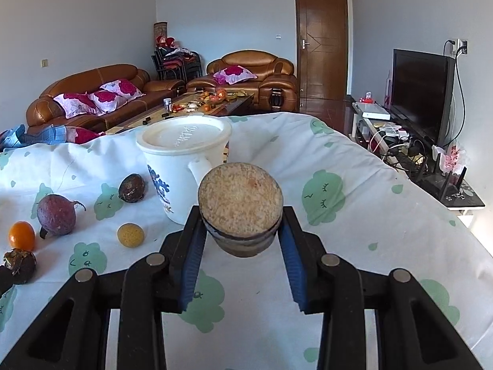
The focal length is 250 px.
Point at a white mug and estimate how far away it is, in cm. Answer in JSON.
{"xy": [183, 147], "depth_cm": 20.9}
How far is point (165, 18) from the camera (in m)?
4.054
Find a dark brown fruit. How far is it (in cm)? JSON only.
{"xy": [132, 187], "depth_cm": 28.4}
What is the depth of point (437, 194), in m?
0.724
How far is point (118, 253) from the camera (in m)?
0.208
